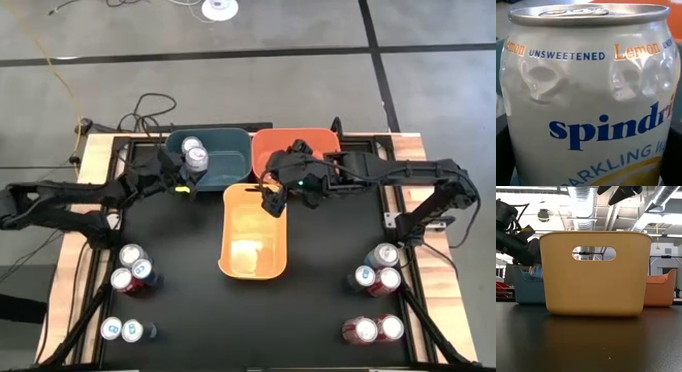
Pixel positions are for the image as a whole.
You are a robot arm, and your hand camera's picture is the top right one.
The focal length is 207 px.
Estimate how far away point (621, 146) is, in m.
0.061
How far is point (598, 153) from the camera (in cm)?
6.1
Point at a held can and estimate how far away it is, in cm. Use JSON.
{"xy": [590, 95], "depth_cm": 5.3}
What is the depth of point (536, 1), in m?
3.207
